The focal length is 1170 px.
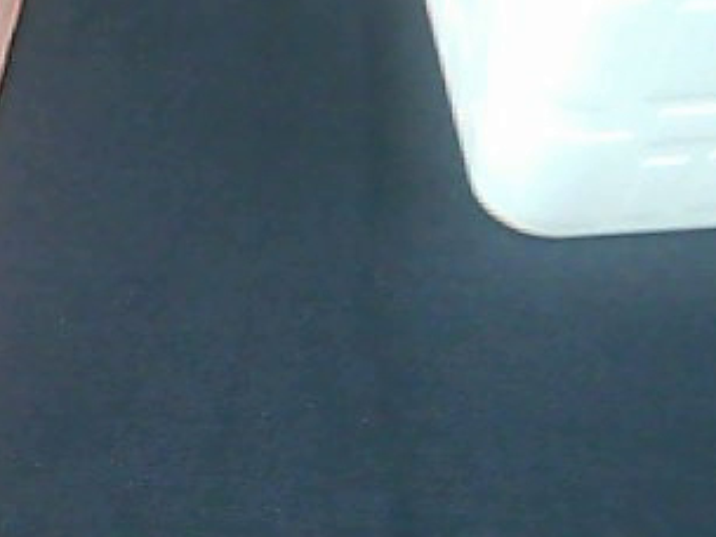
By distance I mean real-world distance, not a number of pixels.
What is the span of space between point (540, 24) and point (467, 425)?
13.9 cm

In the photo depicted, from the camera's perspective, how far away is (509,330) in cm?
44.8

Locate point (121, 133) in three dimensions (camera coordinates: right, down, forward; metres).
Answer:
(-0.102, -0.058, 0.503)

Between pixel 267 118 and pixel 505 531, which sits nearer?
pixel 505 531

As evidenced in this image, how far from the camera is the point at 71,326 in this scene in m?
0.44

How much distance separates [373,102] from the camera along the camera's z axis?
0.52 meters

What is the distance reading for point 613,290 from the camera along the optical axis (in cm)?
46.2

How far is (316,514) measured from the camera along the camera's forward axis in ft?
1.30

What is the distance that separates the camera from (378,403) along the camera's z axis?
16.72 inches

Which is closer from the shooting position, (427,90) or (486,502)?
(486,502)

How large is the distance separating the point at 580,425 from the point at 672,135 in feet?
0.35

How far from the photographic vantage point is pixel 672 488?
1.345ft

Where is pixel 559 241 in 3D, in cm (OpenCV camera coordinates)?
(7.9, -1.0, 47.6)

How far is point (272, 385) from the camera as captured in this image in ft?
1.40

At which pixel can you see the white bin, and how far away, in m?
(695, 20), 0.380 m

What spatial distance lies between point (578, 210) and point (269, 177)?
12.5 centimetres

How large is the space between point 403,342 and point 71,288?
13.0 centimetres
